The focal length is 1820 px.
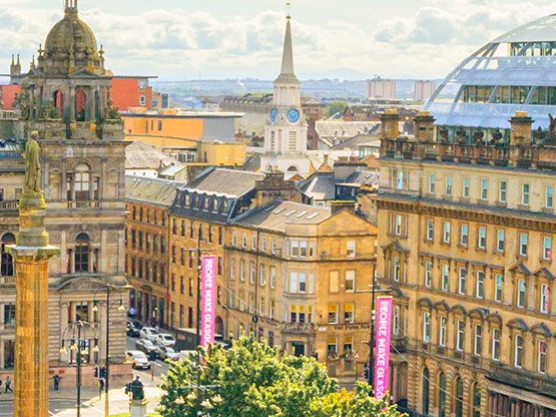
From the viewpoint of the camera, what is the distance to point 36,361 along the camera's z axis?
202 ft

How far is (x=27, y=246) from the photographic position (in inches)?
2392

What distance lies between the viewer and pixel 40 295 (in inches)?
2425

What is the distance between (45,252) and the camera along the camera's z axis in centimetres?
6070
